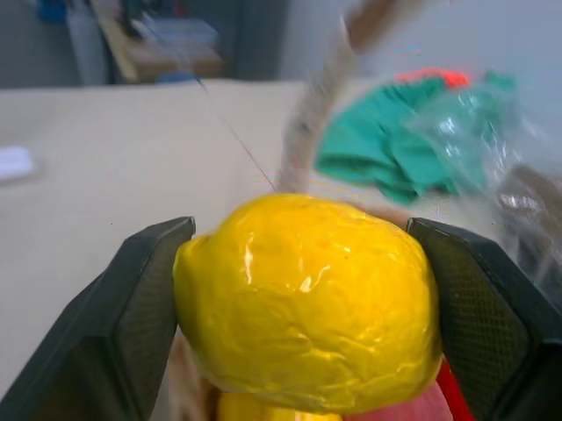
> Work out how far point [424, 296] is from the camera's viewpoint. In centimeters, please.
approx. 7.4cm
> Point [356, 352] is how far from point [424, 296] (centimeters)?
approx. 2.0cm
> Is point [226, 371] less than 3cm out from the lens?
no
